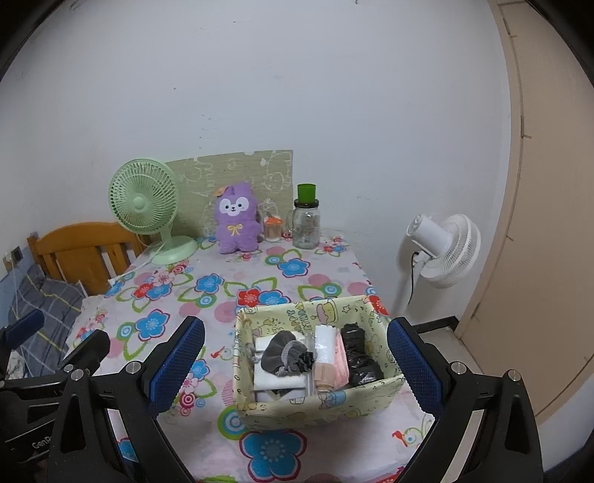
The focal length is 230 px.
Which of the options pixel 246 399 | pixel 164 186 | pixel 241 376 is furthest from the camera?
pixel 164 186

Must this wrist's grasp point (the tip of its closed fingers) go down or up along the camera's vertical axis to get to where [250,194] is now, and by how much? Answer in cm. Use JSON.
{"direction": "up", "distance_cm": 22.3}

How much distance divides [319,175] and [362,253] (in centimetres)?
35.1

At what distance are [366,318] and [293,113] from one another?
62.0 centimetres

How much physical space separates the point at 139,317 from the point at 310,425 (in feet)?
1.36

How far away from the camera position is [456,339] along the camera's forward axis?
113.3 cm

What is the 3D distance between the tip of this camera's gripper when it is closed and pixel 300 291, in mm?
378

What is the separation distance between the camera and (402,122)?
638 mm

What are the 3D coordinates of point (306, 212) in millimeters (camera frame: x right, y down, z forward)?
(30, -117, 633)

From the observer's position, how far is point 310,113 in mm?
618

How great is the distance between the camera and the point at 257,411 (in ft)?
0.60

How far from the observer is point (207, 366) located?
326 millimetres

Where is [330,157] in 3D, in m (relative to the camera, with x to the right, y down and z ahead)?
(0.115, -0.316, 0.693)

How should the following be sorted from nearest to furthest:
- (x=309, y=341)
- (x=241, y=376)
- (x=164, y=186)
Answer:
(x=241, y=376)
(x=309, y=341)
(x=164, y=186)

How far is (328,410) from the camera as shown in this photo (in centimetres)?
20.2

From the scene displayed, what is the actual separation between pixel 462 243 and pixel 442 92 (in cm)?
57.9

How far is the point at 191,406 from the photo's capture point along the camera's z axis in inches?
10.13

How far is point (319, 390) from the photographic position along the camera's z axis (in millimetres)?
237

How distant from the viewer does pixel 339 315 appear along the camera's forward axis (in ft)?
1.11

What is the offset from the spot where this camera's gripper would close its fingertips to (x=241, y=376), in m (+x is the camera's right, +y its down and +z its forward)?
(-0.061, 0.099, 0.095)

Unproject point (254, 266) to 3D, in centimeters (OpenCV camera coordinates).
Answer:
(-10.7, 3.1, 60.0)

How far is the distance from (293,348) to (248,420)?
100 mm

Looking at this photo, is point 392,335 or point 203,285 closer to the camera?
point 392,335

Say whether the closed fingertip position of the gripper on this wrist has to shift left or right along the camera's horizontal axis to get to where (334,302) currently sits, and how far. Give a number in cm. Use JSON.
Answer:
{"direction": "right", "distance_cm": 5.6}

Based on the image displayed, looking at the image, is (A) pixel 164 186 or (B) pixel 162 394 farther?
(A) pixel 164 186

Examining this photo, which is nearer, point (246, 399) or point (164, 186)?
point (246, 399)

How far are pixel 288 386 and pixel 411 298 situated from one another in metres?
0.97
